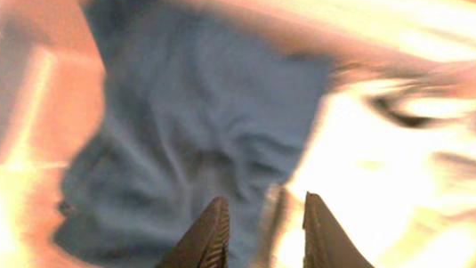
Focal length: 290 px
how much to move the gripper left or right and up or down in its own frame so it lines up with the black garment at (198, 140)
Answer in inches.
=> left 1.8 in, down 2.1 in
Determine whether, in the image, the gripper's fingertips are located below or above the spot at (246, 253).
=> above
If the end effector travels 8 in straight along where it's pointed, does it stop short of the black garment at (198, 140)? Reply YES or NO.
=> NO
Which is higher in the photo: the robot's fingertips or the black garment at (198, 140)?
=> the black garment at (198, 140)
